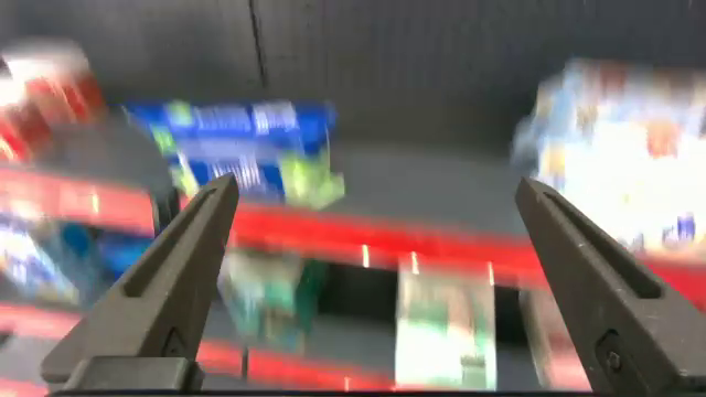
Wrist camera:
Prompt: Which one is deeper in the image, the white pack at [618, 142] or the surface at [325, 24]?
Response: The surface at [325, 24].

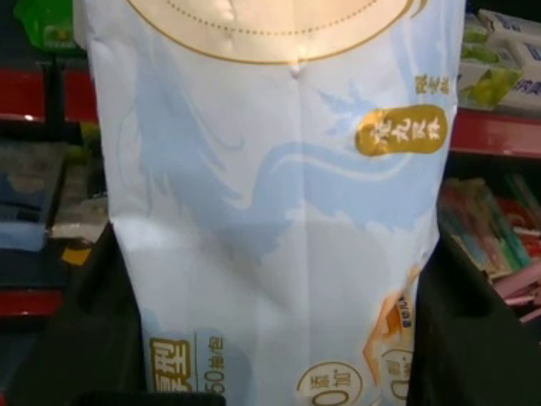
Prompt: Which one is deeper in the image, the surface at [12, 244] or the surface at [471, 197]?
Response: The surface at [471, 197].

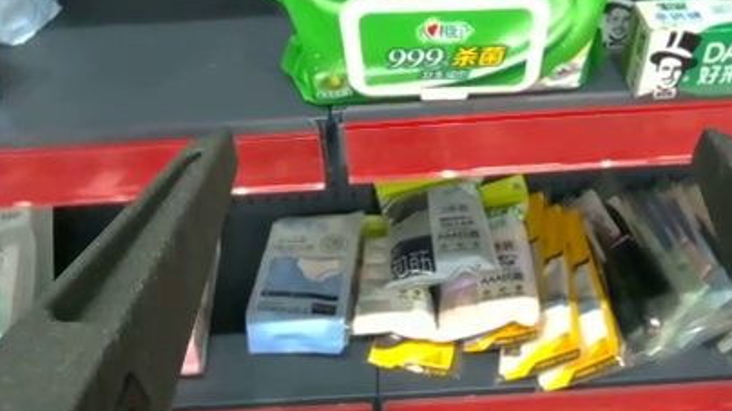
Prompt: Which one is deeper in the image, the surface at [587, 321] or the surface at [381, 109]?
Response: The surface at [587, 321].

